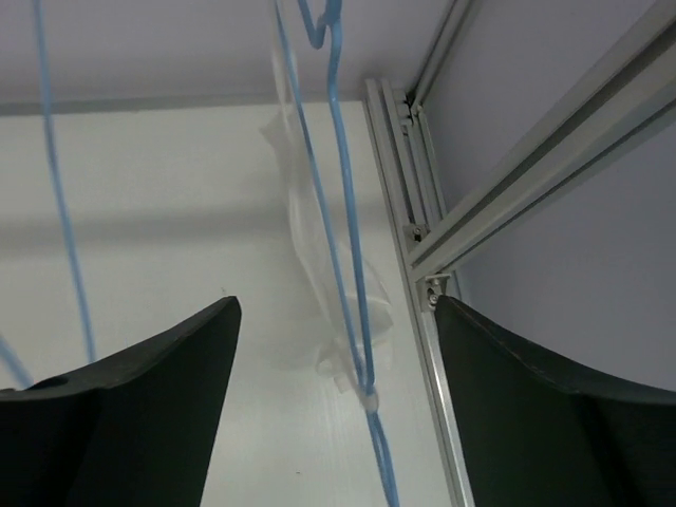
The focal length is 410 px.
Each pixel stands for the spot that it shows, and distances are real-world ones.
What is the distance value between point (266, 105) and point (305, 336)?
36.3cm

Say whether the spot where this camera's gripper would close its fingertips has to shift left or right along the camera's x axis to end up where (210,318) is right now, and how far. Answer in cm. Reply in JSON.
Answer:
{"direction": "left", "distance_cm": 3.6}

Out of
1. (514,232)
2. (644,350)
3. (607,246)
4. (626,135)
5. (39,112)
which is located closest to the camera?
(626,135)

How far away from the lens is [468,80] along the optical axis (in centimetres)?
56.2

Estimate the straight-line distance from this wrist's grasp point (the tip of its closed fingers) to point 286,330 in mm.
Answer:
403

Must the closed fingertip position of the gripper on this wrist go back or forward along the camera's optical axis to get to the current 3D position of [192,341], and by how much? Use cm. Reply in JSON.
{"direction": "back", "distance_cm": 4.5}

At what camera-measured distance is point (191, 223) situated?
22.30 inches

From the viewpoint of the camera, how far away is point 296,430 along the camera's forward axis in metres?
0.504

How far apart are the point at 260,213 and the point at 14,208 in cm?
32.1

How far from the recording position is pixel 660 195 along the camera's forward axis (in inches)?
12.08

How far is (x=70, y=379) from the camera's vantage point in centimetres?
7.7

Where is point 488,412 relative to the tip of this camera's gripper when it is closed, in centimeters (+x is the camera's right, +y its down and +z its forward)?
(3.7, 1.9, -5.1)

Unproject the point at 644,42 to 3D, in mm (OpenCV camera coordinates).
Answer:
(146, -103, 195)

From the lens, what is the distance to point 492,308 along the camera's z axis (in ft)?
1.799

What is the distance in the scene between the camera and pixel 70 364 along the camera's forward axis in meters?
0.492

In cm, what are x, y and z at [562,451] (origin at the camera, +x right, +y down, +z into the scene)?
(3.6, 3.1, 6.5)

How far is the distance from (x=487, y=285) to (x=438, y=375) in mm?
139

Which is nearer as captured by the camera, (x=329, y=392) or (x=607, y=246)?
(x=607, y=246)

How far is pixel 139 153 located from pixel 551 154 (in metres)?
0.538

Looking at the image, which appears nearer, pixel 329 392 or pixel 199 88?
pixel 329 392

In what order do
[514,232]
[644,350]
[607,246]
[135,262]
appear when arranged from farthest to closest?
1. [135,262]
2. [514,232]
3. [607,246]
4. [644,350]

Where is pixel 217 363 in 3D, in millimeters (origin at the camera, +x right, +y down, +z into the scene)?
(-37, 32, 123)

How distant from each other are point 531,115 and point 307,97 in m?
0.353

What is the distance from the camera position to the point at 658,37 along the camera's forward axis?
7.49 inches

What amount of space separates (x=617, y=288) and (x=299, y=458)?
387mm

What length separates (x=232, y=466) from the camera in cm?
48.2

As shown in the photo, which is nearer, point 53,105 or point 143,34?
point 143,34
